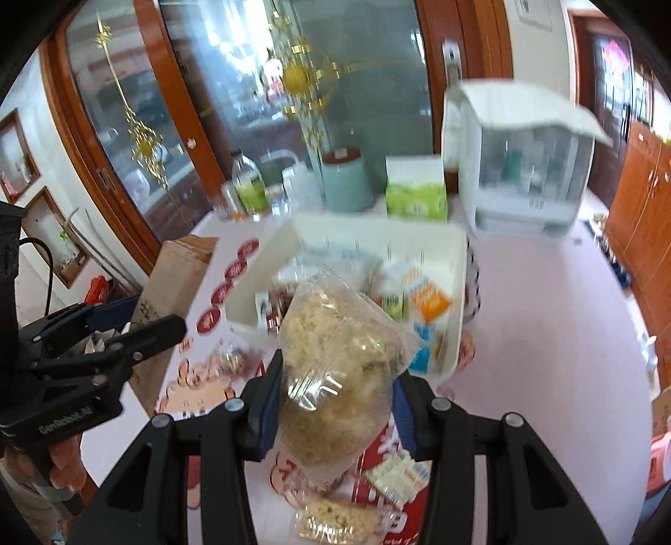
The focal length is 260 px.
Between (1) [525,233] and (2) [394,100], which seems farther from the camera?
(2) [394,100]

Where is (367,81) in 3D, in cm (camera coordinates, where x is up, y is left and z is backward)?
(45.0, -6.8, -42.0)

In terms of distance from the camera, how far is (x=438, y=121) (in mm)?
444

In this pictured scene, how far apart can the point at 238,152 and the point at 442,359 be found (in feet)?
1.994

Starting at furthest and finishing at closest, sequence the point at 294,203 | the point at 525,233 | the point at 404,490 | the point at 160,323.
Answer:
the point at 294,203
the point at 525,233
the point at 404,490
the point at 160,323

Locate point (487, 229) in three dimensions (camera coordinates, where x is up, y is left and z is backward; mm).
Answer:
(113, -290, -424)

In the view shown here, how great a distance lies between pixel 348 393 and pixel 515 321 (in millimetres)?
348

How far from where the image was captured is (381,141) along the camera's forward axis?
0.531m

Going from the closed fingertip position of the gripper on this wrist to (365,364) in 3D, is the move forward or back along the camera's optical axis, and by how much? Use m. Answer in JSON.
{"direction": "back", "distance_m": 0.033}

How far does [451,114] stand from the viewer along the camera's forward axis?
37.5 cm

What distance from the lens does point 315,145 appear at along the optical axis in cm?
56.7

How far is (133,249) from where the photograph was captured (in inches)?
40.68

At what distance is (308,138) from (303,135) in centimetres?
1.4

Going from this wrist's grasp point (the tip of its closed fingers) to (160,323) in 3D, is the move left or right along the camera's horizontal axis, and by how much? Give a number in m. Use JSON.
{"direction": "left", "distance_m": 0.098}

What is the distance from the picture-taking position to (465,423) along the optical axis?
6.3 cm

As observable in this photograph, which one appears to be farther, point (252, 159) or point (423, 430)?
point (252, 159)

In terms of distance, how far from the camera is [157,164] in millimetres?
691

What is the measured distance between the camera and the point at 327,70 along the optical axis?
0.409 meters

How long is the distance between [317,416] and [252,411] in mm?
32

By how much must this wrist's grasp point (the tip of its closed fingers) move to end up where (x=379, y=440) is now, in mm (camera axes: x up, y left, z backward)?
(-146, -50, -136)

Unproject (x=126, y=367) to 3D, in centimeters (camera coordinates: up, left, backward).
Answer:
(-3.8, 10.1, -8.8)

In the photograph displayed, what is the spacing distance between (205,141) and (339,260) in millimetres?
550

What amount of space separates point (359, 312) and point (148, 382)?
14.5 centimetres

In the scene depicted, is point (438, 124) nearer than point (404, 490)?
No

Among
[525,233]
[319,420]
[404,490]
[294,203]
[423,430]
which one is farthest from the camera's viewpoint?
[294,203]

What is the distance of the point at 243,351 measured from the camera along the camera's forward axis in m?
0.360

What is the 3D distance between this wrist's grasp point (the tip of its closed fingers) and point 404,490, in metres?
0.206
